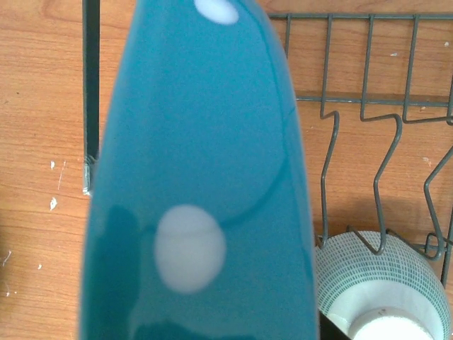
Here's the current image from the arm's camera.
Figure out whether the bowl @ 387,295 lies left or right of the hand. right
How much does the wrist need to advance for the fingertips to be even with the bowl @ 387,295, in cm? ~4.9 centimeters
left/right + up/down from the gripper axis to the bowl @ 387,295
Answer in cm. 10.1 centimeters to the right, 8.0 centimeters down
